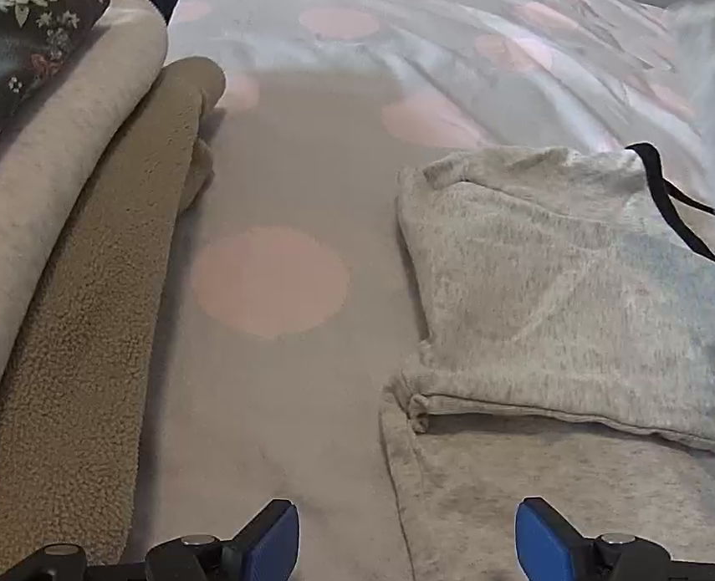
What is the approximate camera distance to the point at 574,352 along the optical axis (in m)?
0.233

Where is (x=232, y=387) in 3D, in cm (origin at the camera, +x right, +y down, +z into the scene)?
(-4.5, 3.4, 22.0)

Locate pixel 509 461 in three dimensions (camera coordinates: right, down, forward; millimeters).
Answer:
(51, 57, 201)

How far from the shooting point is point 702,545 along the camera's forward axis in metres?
0.180

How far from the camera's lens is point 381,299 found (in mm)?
259

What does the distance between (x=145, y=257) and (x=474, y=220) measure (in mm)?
142

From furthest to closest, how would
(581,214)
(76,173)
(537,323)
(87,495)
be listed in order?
(581,214), (537,323), (76,173), (87,495)

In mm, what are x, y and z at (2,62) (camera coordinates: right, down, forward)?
(-125, -83, 183)

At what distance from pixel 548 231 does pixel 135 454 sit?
206mm

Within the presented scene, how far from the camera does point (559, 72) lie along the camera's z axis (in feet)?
1.531

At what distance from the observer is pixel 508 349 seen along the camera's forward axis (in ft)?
0.762

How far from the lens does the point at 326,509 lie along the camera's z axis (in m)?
0.191

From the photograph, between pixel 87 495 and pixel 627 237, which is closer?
pixel 87 495

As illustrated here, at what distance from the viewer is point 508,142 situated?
366 mm

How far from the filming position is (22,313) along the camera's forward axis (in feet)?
0.542

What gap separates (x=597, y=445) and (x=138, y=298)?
0.167 metres

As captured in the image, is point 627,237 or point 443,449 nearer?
point 443,449

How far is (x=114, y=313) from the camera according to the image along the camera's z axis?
0.188 meters

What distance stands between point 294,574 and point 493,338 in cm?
11.5

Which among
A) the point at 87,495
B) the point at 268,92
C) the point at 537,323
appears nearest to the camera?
the point at 87,495

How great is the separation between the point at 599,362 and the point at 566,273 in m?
0.050

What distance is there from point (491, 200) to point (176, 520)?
19.7 centimetres

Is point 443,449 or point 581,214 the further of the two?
point 581,214
